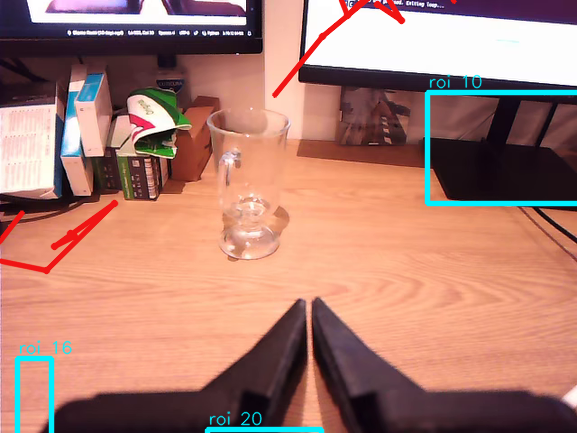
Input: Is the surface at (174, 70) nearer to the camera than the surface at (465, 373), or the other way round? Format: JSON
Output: {"value": "surface at (465, 373)"}
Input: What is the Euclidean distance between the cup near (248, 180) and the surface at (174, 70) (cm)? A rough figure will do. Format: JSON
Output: {"value_cm": 31}
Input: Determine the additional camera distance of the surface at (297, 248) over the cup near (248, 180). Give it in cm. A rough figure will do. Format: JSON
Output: {"value_cm": 6}
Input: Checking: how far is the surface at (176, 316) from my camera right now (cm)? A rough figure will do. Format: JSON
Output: {"value_cm": 29}
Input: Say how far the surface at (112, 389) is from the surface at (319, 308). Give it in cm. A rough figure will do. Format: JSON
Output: {"value_cm": 17}
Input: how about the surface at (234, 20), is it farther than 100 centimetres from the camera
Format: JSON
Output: {"value": false}
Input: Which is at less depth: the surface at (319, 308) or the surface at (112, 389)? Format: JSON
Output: {"value": "surface at (319, 308)"}
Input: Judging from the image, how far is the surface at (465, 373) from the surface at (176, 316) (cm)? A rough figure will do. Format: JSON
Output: {"value_cm": 20}
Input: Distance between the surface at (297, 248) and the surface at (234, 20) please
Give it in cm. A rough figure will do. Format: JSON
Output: {"value_cm": 27}
